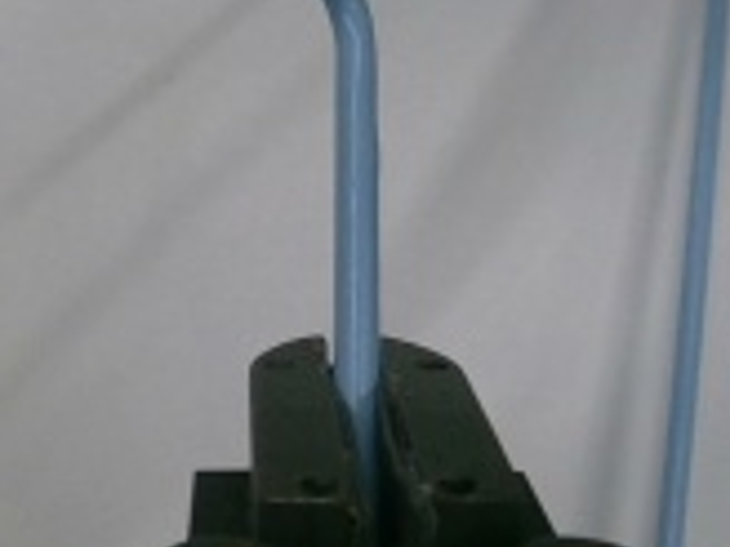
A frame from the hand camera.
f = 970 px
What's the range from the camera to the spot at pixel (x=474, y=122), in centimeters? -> 20.1 centimeters
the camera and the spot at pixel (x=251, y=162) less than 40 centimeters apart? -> yes
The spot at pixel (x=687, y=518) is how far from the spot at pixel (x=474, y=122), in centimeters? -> 8.6 centimeters
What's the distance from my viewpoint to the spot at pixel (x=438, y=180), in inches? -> 7.6 inches
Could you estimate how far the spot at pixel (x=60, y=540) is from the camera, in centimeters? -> 15.5 centimeters
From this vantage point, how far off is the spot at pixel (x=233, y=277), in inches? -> 7.1 inches
